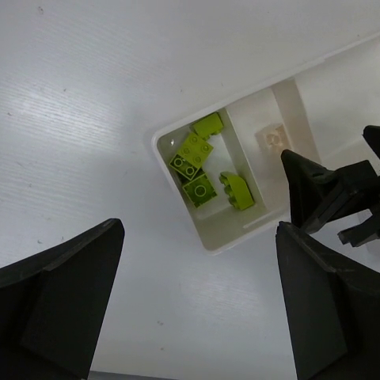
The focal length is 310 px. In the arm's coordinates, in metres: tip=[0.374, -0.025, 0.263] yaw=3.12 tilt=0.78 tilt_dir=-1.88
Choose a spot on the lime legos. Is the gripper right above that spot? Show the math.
Lime legos: at (204, 178)
Going straight down, the gripper lands at: (149, 179)
Offset right in the picture ≈ 0.060 m
Offset up in the picture ≈ 0.003 m
Picture right, in the arm's axes = (cos(yaw), sin(yaw)) = (cos(3.12), sin(3.12)) = (-1.000, 0.022)
Picture up, in the arm's axes = (-sin(yaw), cos(yaw)) = (-0.022, -1.000)
Move = offset right * picture right + offset up * picture up = 0.060 * (-1.000, 0.022) + 0.003 * (-0.022, -1.000) = (-0.060, -0.002) m
Goal = tip + move = (0.374, -0.025) + (-0.060, -0.002) = (0.314, -0.027) m
Distance to move = sqrt((-0.060)^2 + (-0.002)^2) = 0.060 m
Lined up (within 0.02 m)? 0.060 >= 0.02, so no
